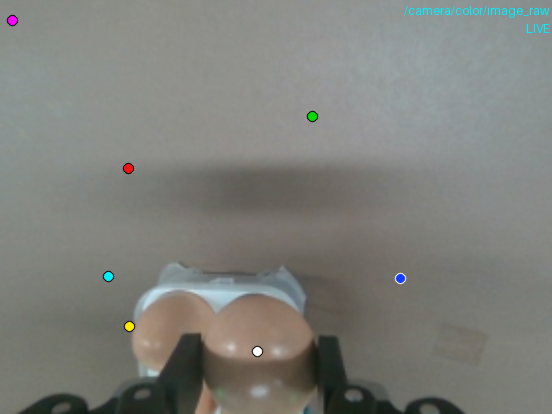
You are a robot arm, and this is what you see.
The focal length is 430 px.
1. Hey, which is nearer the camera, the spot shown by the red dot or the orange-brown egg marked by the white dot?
The orange-brown egg marked by the white dot is nearer the lens.
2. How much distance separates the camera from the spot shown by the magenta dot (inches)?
Maybe 11.0 in.
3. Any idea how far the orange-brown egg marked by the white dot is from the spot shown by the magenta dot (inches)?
Estimated: 10.8 in.
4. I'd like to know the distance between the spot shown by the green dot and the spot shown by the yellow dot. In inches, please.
It's about 7.5 in.
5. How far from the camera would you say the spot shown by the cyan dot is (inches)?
I'd say 11.8 in.
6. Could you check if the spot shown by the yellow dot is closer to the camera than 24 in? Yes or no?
yes
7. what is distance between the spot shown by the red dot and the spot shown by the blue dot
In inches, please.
approx 7.4 in
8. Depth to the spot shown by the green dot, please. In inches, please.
Close to 10.2 in.
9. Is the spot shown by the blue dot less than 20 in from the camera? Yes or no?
yes
